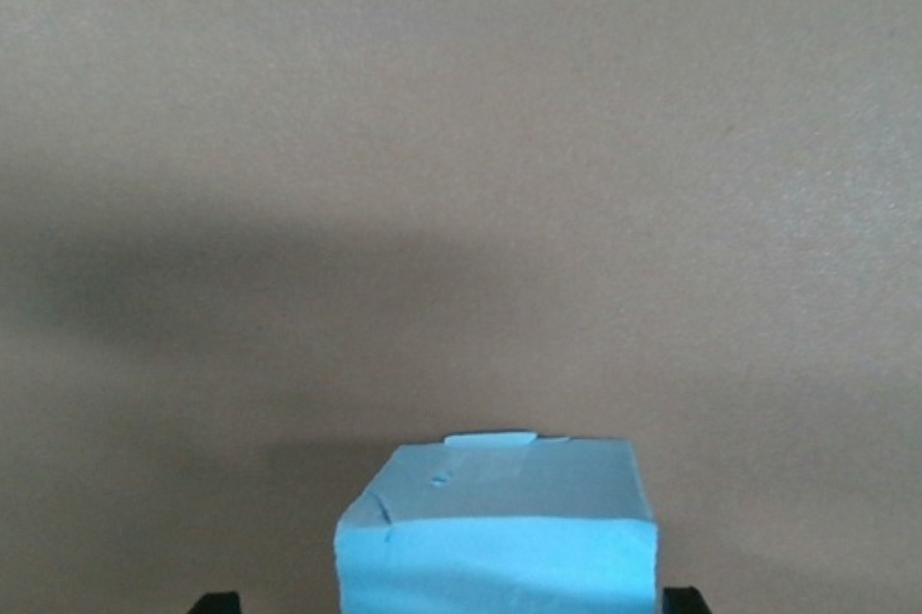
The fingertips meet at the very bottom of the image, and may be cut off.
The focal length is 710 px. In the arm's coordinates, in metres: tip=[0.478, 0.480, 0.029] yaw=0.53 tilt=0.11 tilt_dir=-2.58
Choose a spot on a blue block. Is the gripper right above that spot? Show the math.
Blue block: pixel (499, 550)
Spot straight below the gripper: (454, 609)
Gap right in the picture ≈ 0.014 m
Gap up in the picture ≈ 0.028 m
Picture right, in the arm's axes = (cos(yaw), sin(yaw)) = (cos(0.53), sin(0.53)) = (0.863, 0.506)
Picture up, in the arm's axes = (-sin(yaw), cos(yaw)) = (-0.506, 0.863)
Move = gap right · picture right + gap up · picture up = 0.014 · (0.863, 0.506) + 0.028 · (-0.506, 0.863) = (-0.002, 0.031) m
New position = tip + move = (0.478, 0.480) + (-0.002, 0.031) = (0.476, 0.511) m
Length of the move = √((-0.002)² + 0.031²) = 0.031 m
Lined up (within 0.02 m)? 0.031 ≥ 0.02, so no
